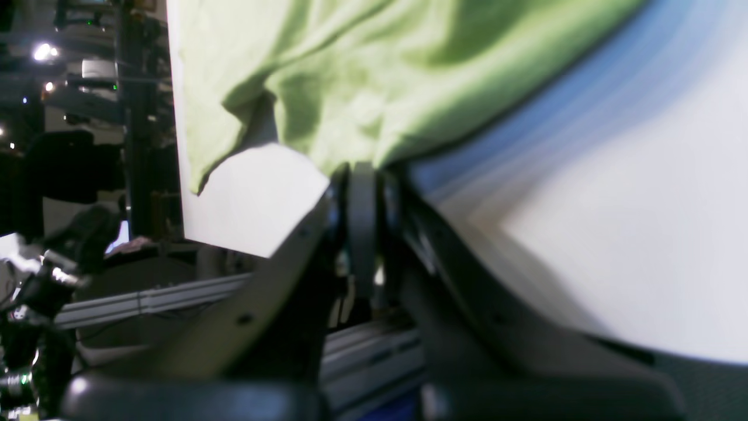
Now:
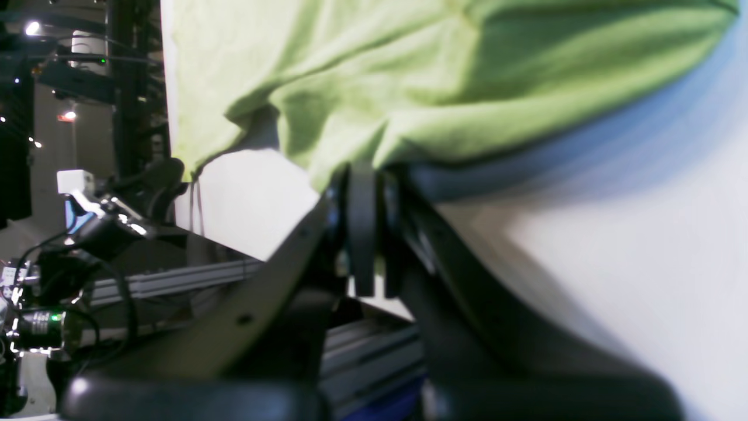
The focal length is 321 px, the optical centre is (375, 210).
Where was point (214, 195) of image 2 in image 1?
[221, 202]
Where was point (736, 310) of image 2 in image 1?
out of view
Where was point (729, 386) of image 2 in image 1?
out of view
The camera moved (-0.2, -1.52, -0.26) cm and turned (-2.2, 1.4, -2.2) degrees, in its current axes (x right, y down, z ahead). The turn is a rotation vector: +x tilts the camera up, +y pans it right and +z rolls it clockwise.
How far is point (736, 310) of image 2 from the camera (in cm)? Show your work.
Same point in image 1: out of view, so can't triangulate
Depth by eye ≈ 6.6 cm
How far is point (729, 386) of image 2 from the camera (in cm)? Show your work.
Same point in image 1: out of view, so can't triangulate
Depth by eye ≈ 6.8 cm
